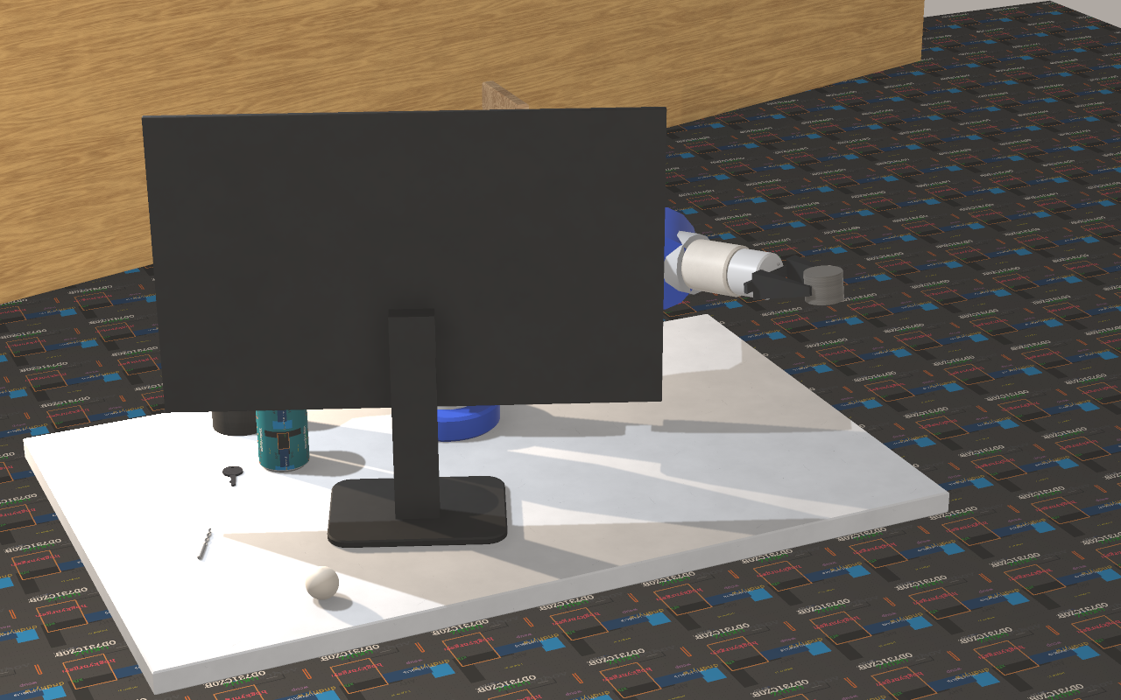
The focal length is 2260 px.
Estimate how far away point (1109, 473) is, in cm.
501.5
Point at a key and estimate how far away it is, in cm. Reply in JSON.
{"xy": [232, 473], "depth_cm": 292.2}
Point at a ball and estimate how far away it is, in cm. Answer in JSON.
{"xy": [321, 583], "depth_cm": 260.6}
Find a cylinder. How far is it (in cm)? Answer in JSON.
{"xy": [824, 284], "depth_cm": 293.6}
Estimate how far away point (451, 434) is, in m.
3.01
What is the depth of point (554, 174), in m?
2.65
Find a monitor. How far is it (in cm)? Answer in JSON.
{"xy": [409, 279], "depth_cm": 269.4}
